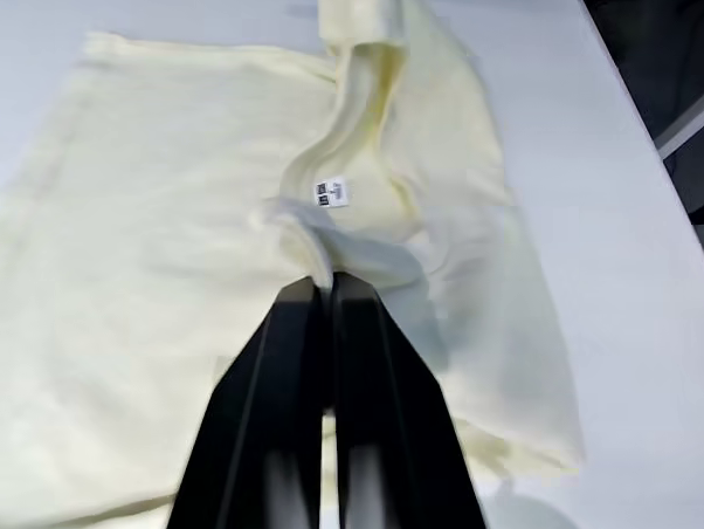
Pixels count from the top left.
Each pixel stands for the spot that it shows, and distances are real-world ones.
Q1. Next, the distance between the point at (324, 26) and the point at (154, 409).
A1. 24.3 cm

Q2. is the point at (324, 26) behind the point at (594, 344) depth-wise
Yes or no?
A2. yes

Q3. Determine whether the point at (508, 157) or the point at (154, 409) is closer to the camera.
A3. the point at (154, 409)

Q4. For this image, determine the depth of the point at (152, 59).
A4. 27.9 cm

